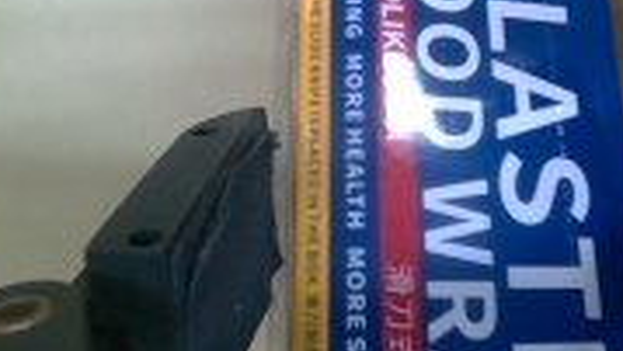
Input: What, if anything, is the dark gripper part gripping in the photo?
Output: nothing visible
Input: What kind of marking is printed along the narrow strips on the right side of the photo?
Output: lines of lettering
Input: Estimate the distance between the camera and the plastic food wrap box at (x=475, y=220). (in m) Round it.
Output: around 0.09 m
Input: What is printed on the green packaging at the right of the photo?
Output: The packaging isn't green; it is mainly blue, with large white letters on it.
